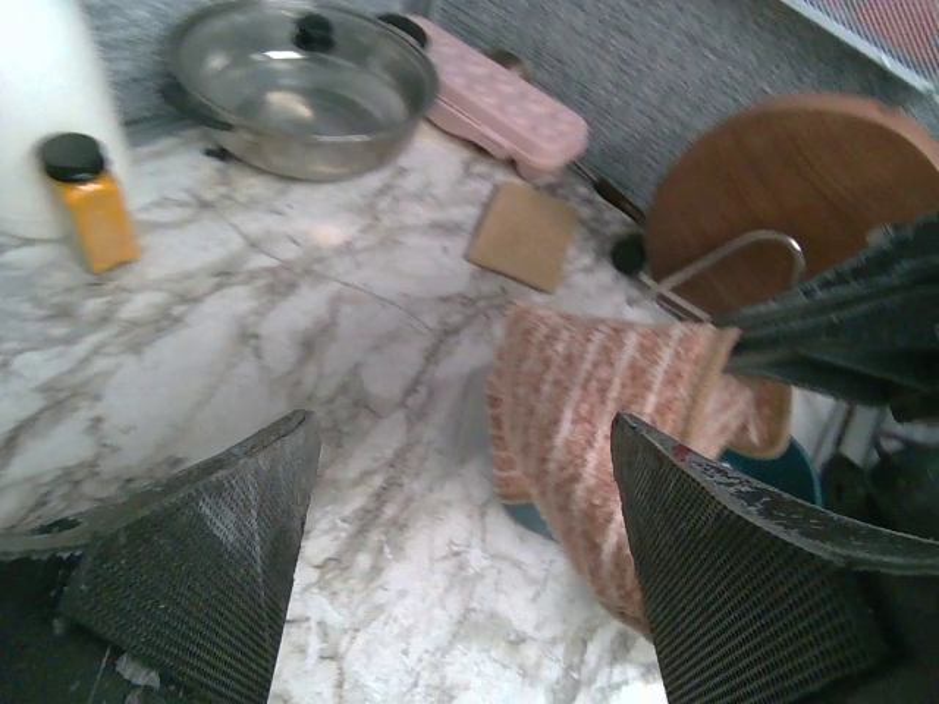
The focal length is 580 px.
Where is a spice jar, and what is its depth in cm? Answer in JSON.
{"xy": [85, 189], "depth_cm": 41.9}
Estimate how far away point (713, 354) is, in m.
0.190
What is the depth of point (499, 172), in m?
0.702
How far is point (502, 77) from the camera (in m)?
0.715
